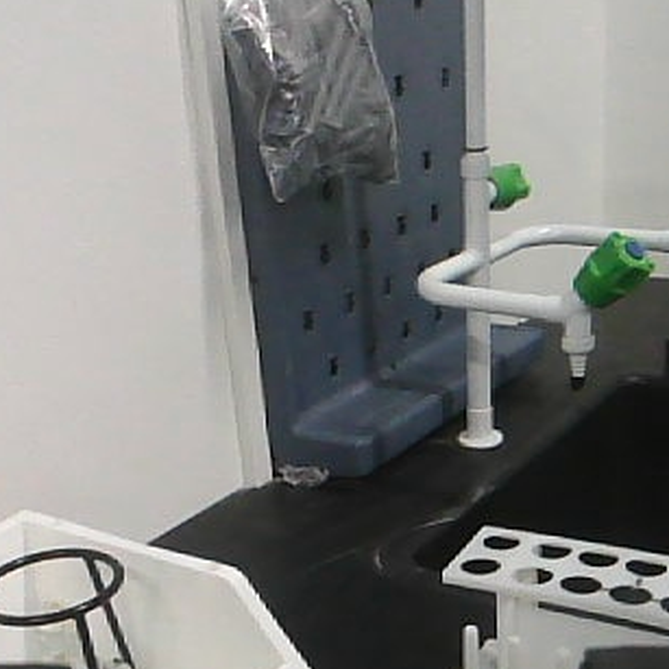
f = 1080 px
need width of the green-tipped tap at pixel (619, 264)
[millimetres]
56mm

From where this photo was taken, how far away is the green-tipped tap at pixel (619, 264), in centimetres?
78.5cm

